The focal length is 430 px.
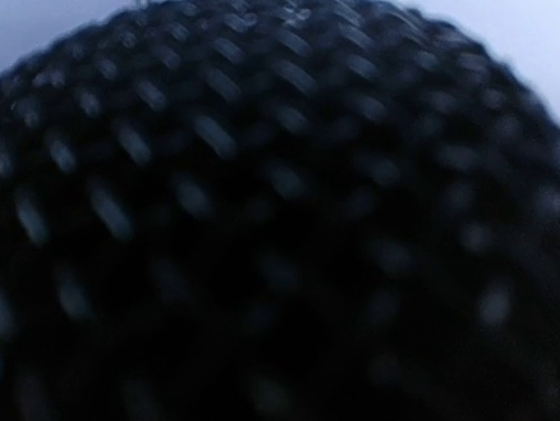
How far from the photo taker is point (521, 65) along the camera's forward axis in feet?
1.236

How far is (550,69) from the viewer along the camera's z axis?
0.356 m

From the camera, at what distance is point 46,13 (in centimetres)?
58.1

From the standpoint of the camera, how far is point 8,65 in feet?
1.867
